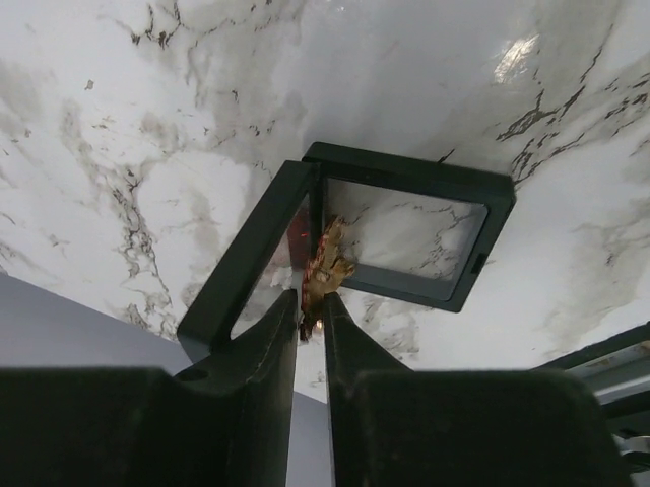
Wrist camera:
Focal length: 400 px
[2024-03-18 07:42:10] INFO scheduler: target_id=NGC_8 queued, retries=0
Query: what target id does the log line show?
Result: the target id in the log line is NGC_8.
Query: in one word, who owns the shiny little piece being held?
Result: unknown
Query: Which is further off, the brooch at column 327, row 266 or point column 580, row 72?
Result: brooch at column 327, row 266
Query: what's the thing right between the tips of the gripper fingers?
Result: a small gold-coloured ornament
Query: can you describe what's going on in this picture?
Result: a gripper with two dark fingers is reaching down over a white marble-patterned surface, with a small gold ornament at its fingertips. just beyond them is an open black frame-like case with clear panels, and part of another dark object shows at the right edge.
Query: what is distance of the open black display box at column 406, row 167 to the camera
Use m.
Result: 0.131
